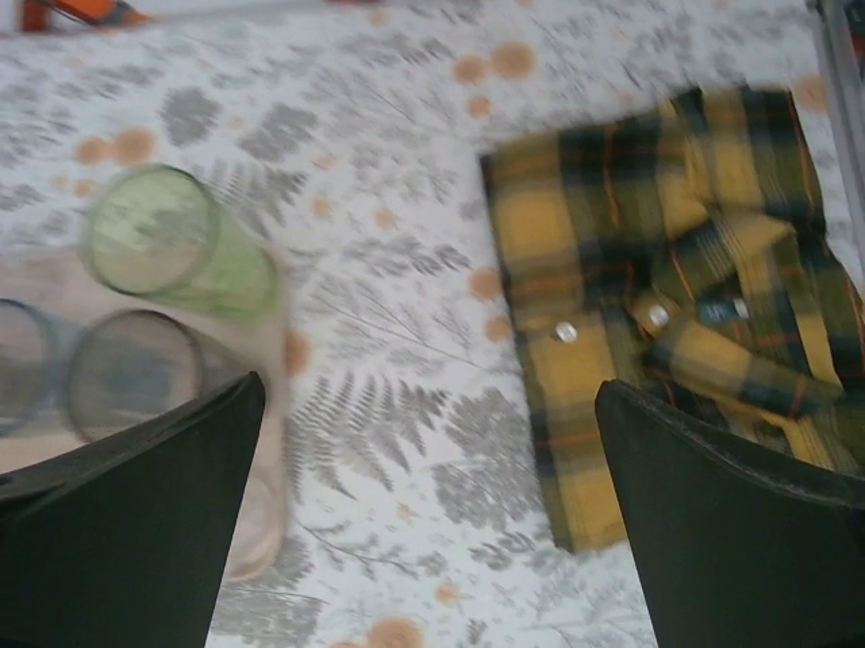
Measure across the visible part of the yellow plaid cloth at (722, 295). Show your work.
Actual size ~ 24.7 cm
Edge pixels: (519, 354), (837, 263)
Apparent size = sqrt((837 - 519)**2 + (354 - 263)**2) = 331 px
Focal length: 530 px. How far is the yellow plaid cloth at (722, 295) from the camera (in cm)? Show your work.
Distance = focal length * actual size / apparent size = 530 * 24.7 / 331 = 39.5 cm
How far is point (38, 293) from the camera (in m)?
0.465
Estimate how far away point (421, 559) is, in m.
0.401
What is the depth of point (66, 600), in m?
0.073
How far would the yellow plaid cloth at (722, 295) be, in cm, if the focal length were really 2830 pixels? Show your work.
Distance = focal length * actual size / apparent size = 2830 * 24.7 / 331 = 211.2 cm
